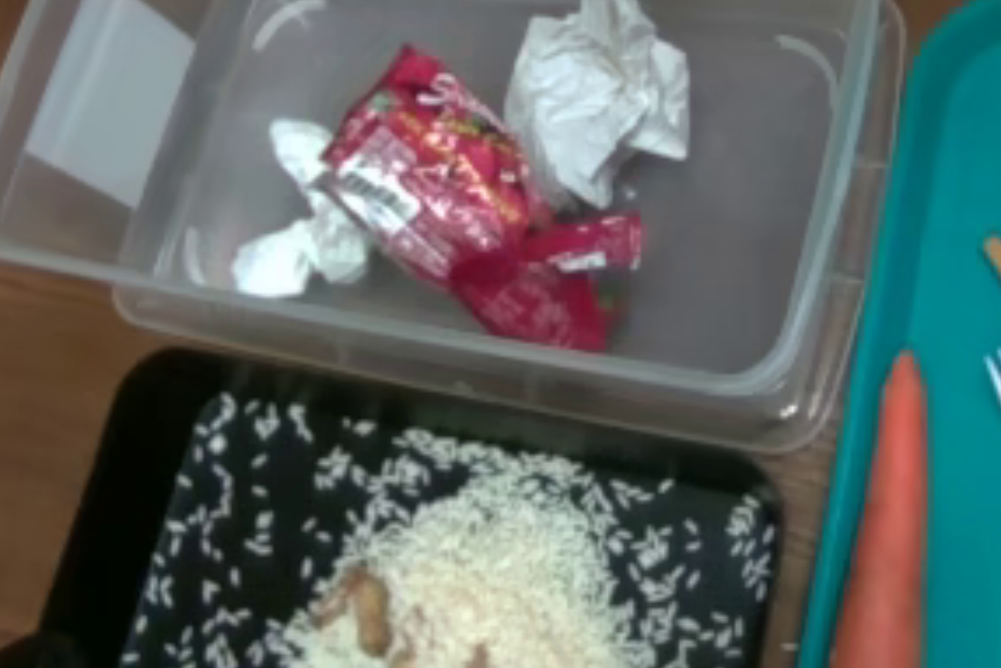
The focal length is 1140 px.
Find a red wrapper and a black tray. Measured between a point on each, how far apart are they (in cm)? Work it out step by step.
Red wrapper: pixel (425, 176), depth ≈ 43.1 cm
Black tray: pixel (169, 386), depth ≈ 46.2 cm
Difference across the image ≈ 13.8 cm
Depth difference = 46.2 - 43.1 = 3.1 cm
Straight-line distance = √(difference across the image² + depth difference²) = √(13.8² + 3.1²) = 14.1 cm
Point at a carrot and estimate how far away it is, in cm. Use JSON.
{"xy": [887, 589], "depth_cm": 36.6}
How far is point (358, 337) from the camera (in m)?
0.387
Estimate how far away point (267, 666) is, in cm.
43.4
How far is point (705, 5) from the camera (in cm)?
46.2
